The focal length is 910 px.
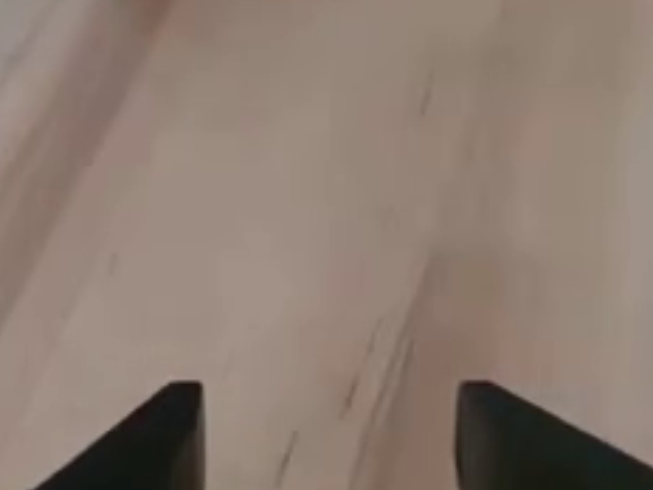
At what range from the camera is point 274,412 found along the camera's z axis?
0.222 metres

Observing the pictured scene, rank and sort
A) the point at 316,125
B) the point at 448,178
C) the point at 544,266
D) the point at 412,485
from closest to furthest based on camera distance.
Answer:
the point at 412,485, the point at 544,266, the point at 448,178, the point at 316,125

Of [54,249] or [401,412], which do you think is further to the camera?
[54,249]

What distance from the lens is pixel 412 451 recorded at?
0.211 metres

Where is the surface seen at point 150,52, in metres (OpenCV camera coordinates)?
(-0.060, -0.066, 0.309)

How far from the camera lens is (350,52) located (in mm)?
293

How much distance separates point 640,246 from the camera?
0.771ft

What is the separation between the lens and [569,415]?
21.1 centimetres

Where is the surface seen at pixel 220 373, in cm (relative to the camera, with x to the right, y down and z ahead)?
(-2.7, 3.3, 23.0)

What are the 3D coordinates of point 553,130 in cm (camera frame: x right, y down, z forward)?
(6.2, -3.2, 26.1)

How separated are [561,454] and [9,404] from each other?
18.4 cm

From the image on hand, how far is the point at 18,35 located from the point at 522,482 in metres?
0.291

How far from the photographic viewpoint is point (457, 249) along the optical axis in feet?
0.795

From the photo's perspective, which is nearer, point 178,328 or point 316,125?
point 178,328

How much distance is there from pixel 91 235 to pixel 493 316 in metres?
0.118

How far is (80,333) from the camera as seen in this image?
9.60 inches

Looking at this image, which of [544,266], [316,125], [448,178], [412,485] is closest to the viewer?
[412,485]

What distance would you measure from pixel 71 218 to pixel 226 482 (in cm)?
10.1

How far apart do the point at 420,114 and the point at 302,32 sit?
56 mm

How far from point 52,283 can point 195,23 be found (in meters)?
0.110

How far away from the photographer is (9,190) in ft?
0.921

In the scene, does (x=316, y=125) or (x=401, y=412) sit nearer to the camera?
(x=401, y=412)

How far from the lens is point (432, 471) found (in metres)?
0.208
